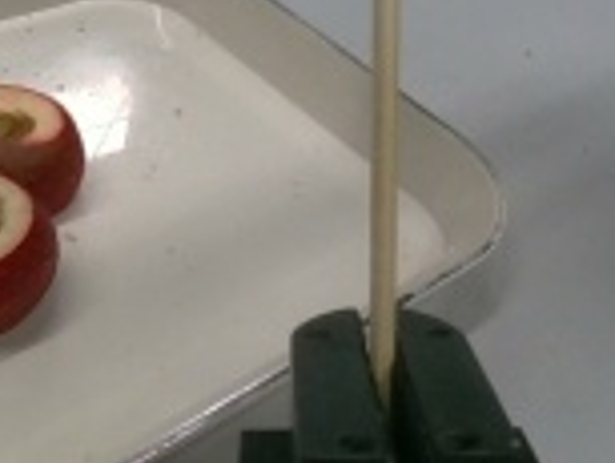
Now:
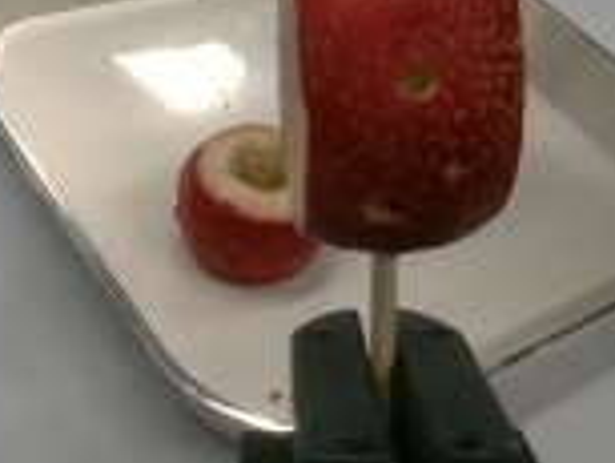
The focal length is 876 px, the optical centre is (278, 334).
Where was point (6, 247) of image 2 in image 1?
out of view
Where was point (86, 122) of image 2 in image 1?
out of view
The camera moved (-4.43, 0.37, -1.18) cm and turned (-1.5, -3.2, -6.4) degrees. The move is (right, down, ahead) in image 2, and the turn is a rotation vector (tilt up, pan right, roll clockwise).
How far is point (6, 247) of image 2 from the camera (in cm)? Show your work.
Match in image 1: out of view, so can't triangulate
Estimated depth ≈ 17.1 cm
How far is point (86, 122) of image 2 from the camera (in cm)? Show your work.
Match in image 1: out of view, so can't triangulate
Estimated depth ≈ 19.5 cm
